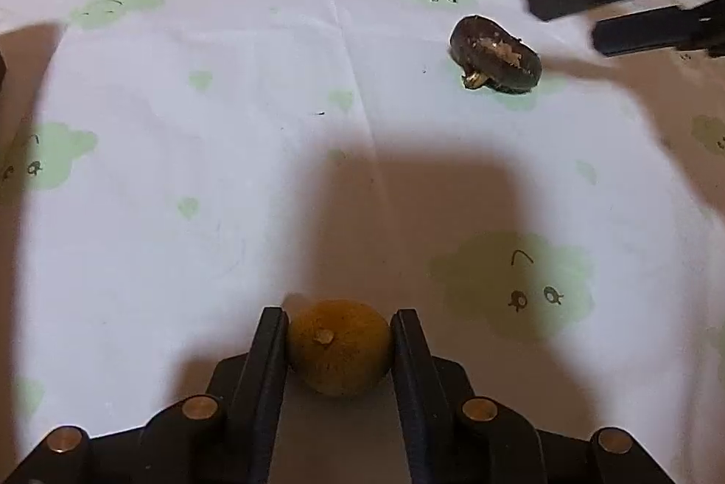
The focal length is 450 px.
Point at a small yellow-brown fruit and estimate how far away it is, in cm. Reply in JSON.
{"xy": [337, 356], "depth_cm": 10.5}
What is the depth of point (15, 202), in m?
0.144
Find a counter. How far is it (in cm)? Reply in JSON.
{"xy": [267, 131], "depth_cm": 17.9}
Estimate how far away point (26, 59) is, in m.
0.200
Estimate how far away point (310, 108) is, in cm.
19.1
